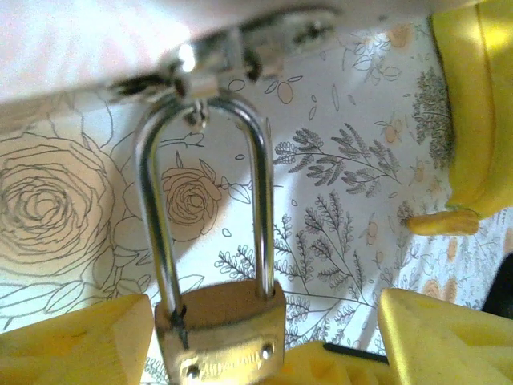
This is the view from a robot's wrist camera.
> Where is the padlock at (x=221, y=333) left-right relative to the gripper fingers, and how far?
0.5 in left
